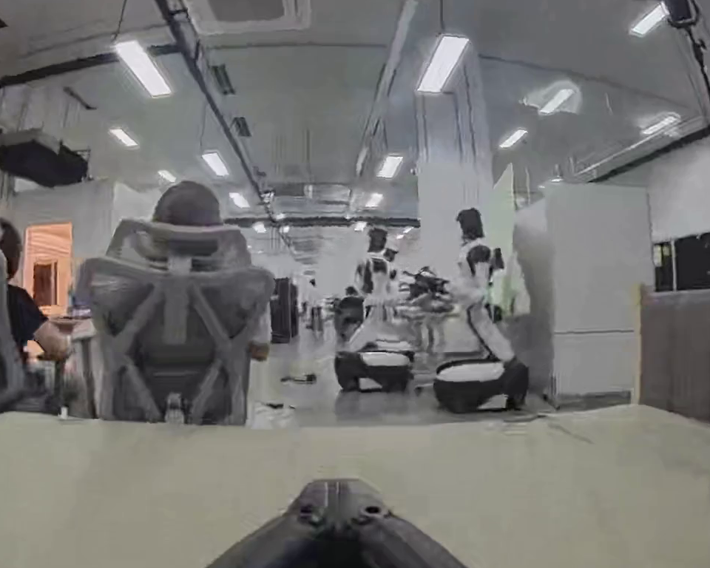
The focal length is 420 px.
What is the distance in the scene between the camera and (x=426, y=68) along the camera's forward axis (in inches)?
168.15

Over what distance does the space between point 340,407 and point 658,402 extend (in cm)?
252.5

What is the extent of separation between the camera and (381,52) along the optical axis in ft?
19.21

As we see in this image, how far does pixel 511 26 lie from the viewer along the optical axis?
5279 mm

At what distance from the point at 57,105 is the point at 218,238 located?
7.05 meters

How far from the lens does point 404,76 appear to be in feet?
20.42

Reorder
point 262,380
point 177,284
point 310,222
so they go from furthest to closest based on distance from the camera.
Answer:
1. point 310,222
2. point 262,380
3. point 177,284

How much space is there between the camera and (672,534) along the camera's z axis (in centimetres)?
40.2

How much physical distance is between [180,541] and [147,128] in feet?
25.15

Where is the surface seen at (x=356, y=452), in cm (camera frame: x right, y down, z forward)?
(0.4, 36.3, 86.2)

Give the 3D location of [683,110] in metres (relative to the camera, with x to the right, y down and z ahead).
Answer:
(6.338, -3.410, 6.101)

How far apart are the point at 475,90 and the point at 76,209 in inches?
264.59

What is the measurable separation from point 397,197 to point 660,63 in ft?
18.05

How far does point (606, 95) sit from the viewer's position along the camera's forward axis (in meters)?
6.41

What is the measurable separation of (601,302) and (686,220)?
4.49m

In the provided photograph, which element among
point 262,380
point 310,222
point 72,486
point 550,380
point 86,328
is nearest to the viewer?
point 72,486

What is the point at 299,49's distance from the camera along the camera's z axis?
5.77 metres

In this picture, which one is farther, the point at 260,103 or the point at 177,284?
the point at 260,103

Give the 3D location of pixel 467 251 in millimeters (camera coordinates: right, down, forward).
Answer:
(836, -242, 3051)

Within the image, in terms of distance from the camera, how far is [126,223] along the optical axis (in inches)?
36.69

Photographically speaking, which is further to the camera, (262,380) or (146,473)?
(262,380)

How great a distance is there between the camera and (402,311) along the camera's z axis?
4.03m

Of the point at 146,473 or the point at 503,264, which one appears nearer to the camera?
the point at 146,473
